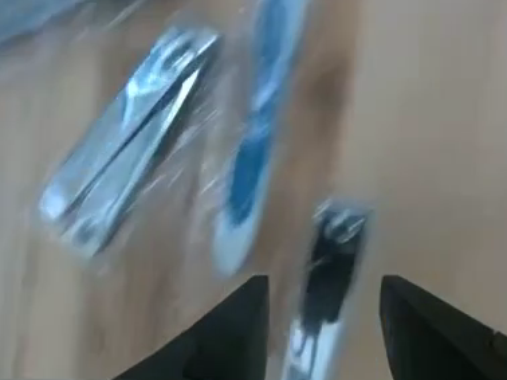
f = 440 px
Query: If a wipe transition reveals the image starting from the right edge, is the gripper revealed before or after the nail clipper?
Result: before
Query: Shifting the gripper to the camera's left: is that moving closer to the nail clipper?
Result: yes
